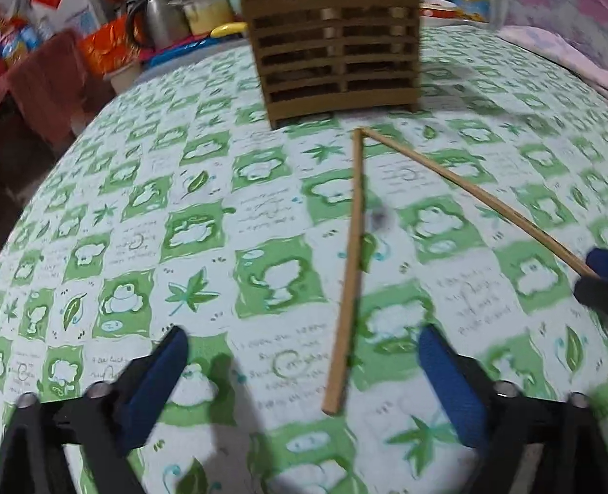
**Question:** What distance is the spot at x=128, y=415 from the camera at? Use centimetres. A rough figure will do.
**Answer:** 6cm

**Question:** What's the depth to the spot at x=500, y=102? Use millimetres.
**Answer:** 248mm

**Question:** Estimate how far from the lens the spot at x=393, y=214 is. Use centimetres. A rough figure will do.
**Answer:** 17cm

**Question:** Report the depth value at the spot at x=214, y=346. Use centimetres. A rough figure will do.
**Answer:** 13cm

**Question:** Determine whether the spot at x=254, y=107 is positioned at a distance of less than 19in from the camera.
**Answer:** Yes

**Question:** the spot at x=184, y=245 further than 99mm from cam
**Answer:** Yes

